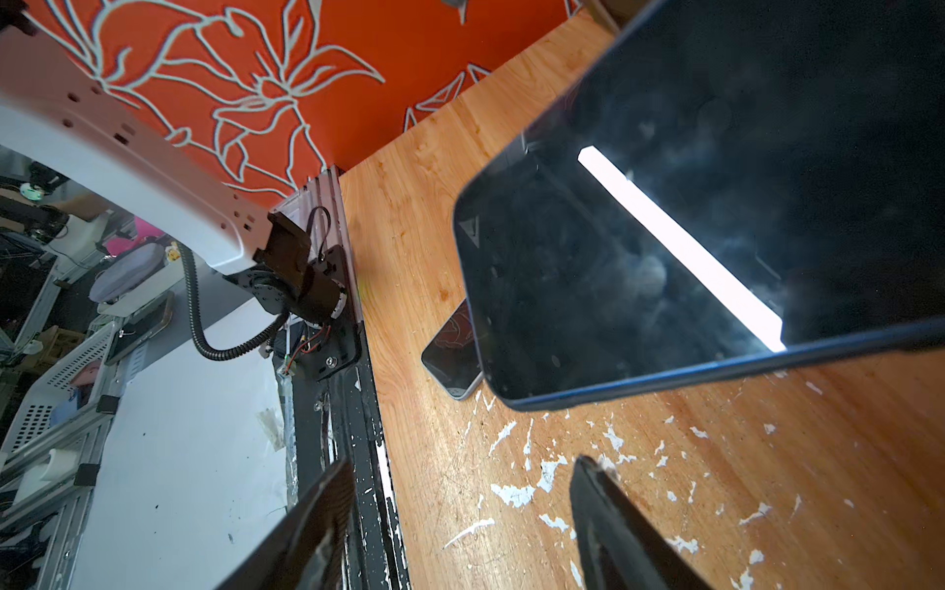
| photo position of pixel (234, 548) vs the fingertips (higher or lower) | lower |
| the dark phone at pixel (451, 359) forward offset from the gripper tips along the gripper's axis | 8.8 inches |
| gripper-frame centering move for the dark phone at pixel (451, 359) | left: 0.3 inches, down: 5.5 inches |
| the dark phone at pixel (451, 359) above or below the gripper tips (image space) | above |
